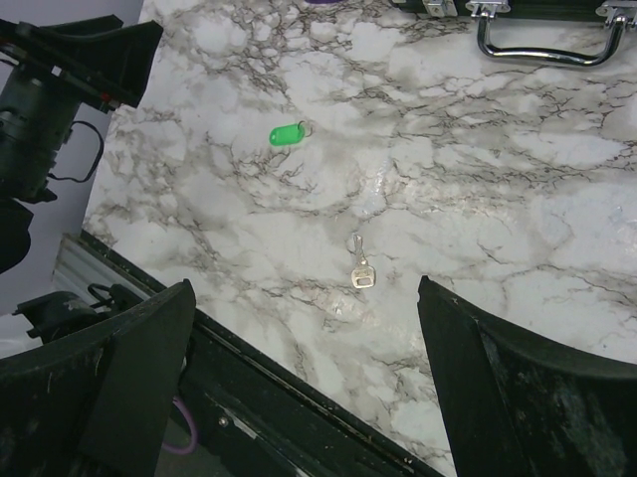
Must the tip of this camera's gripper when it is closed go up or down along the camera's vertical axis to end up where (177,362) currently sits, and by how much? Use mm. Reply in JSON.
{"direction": "down", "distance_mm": 22}

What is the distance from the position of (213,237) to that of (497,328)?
17.62 inches

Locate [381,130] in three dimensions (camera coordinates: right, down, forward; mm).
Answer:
(61, -110, 391)

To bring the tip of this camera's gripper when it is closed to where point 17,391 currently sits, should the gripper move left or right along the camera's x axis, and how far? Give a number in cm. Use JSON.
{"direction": "left", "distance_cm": 4.3}

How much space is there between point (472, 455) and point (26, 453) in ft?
0.317

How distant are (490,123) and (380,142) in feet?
0.336

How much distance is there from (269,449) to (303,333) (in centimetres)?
13.7

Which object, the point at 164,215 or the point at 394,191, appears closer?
the point at 394,191

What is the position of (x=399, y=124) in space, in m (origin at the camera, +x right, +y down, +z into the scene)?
(0.077, -0.114, 0.382)

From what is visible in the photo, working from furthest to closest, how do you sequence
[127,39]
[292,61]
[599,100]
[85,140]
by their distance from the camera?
[85,140] > [292,61] > [127,39] > [599,100]

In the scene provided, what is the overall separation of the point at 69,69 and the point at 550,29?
0.401 metres

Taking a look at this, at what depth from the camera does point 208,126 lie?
527 mm

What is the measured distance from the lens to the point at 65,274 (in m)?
0.697

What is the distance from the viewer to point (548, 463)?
6.9 cm

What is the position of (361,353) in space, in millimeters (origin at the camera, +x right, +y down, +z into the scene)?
(40, 110, 383)

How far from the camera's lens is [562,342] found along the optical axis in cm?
29.6

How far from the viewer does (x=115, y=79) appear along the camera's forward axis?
1.171ft

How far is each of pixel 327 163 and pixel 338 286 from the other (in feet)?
0.434

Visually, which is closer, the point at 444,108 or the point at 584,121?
the point at 584,121

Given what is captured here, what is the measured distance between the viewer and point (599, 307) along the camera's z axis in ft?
0.939

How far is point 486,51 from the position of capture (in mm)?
331

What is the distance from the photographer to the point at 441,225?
352mm

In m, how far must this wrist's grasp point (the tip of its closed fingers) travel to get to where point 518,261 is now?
0.237

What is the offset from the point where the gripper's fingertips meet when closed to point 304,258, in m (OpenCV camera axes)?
(-0.013, 0.000, 0.279)

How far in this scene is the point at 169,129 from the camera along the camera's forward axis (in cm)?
57.1

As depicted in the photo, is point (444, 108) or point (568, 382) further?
point (444, 108)

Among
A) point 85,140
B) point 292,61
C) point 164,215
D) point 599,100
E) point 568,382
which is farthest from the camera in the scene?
point 85,140
